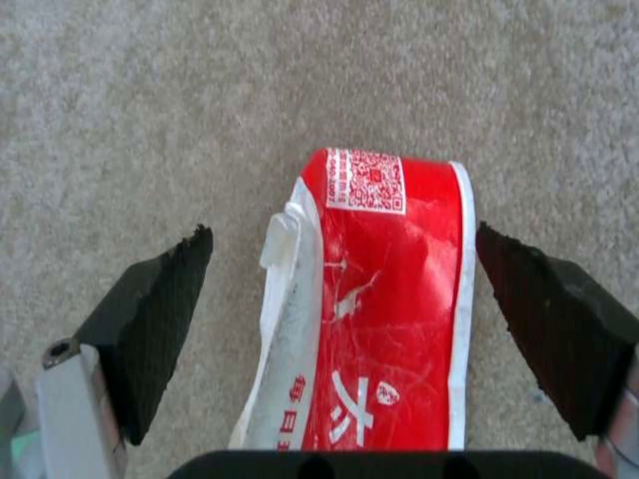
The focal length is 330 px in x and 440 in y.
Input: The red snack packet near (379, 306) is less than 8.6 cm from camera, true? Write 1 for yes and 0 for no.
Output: 0
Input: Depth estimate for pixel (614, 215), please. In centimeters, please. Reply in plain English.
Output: The camera sees pixel (614, 215) at a depth of 15.5 cm.
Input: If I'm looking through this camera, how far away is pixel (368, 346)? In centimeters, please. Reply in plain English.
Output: The depth of pixel (368, 346) is 14.3 cm.
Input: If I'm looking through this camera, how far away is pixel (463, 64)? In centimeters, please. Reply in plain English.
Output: Seen from the camera, pixel (463, 64) lies at a depth of 17.7 cm.
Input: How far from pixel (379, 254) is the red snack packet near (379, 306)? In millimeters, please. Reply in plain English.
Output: The distance from the red snack packet near (379, 306) to pixel (379, 254) is 17 mm.
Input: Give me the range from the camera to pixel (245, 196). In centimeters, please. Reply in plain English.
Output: In camera coordinates, pixel (245, 196) has a depth of 18.7 cm.
